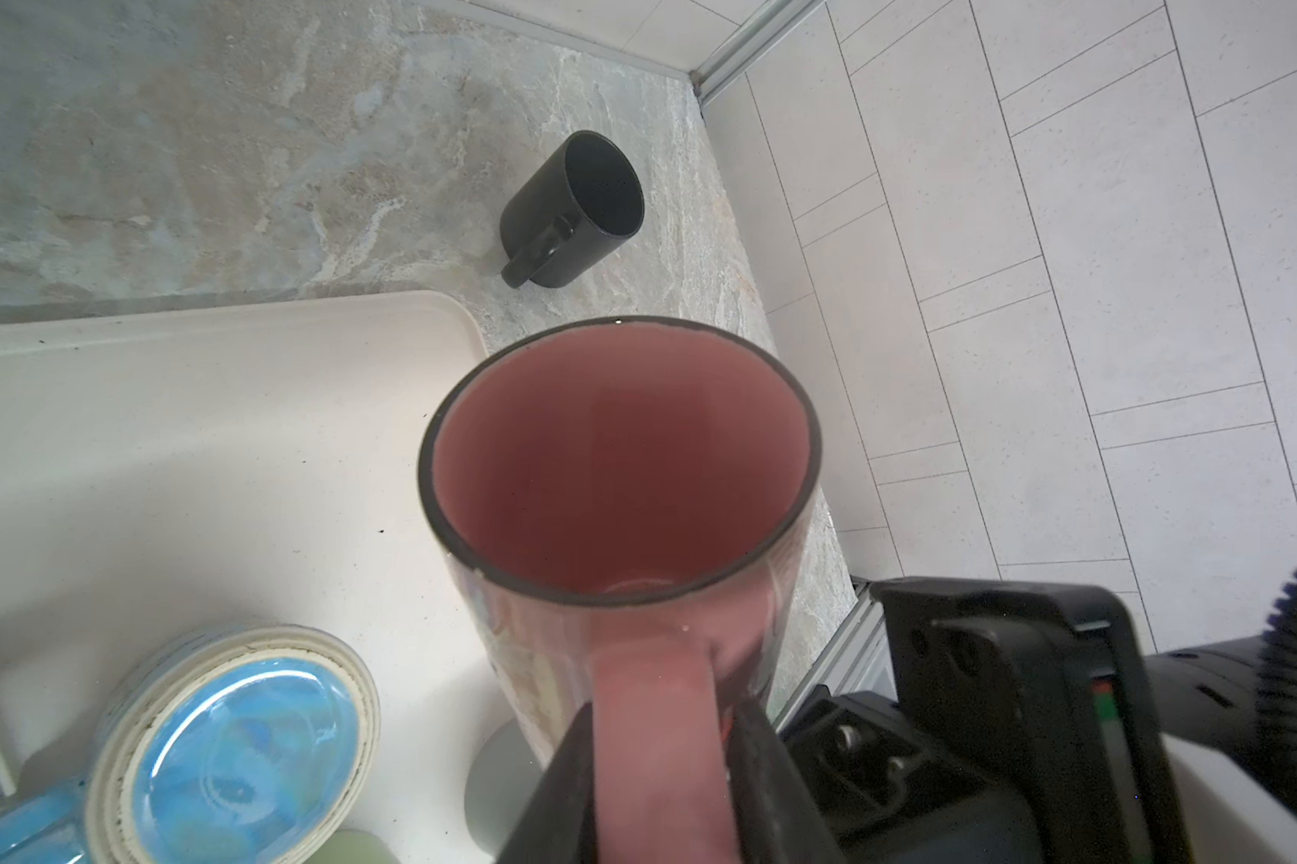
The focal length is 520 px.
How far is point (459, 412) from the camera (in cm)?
11.8
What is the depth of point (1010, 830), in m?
0.08
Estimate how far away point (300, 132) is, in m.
0.35
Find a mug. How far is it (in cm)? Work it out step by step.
Pixel: (574, 214)
Opposite edges: (508, 285), (626, 158)
Apparent span = sqrt((626 - 508)^2 + (285 - 158)^2) = 173 px
True span: about 13.6 cm
Depth = focal length * true span / apparent span = 520 * 13.6 / 173 = 40.9 cm
